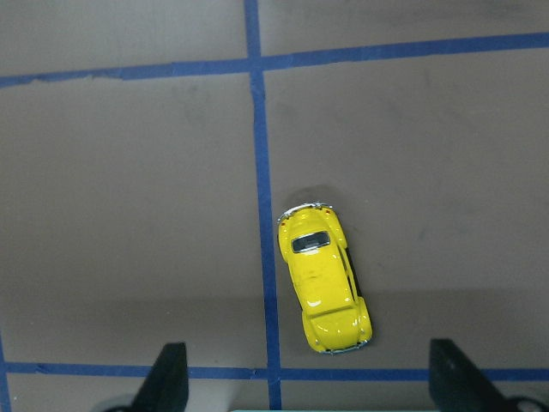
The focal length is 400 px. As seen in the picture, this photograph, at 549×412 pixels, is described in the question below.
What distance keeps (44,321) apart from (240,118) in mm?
240

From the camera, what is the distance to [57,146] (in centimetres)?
31.6

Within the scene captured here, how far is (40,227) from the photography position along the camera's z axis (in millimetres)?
326

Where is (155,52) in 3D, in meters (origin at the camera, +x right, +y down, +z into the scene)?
(-0.093, -0.113, 0.298)

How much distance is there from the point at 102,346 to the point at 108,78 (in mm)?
219

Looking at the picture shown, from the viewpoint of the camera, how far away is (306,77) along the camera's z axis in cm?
28.8

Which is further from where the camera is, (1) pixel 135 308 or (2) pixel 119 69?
(1) pixel 135 308

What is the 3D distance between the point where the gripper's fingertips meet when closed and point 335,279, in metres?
0.110

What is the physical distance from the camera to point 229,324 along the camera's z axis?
1.043ft

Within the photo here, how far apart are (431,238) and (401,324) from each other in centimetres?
7.0

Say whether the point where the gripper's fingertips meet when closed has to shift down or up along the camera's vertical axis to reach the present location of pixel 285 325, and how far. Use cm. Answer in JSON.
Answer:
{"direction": "down", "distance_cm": 3.7}

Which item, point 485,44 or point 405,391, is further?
point 405,391

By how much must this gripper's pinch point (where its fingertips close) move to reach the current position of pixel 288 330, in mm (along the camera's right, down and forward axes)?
(-4, 40, 154)

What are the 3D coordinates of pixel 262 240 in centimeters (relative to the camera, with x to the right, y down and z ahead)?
(-1.3, 2.9, 30.7)

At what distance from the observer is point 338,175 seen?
0.294 m

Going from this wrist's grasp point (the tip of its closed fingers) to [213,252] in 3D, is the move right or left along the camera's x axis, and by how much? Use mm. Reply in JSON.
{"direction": "left", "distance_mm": 63}

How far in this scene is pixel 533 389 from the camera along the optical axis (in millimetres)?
295

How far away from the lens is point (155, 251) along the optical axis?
0.317 metres

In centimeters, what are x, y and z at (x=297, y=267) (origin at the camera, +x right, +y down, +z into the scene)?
(1.2, 4.4, 27.2)

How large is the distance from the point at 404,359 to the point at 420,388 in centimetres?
2.6

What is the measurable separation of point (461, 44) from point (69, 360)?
39.6 centimetres

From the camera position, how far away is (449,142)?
28.2cm

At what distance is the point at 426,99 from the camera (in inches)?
11.02

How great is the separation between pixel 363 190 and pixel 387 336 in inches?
4.49
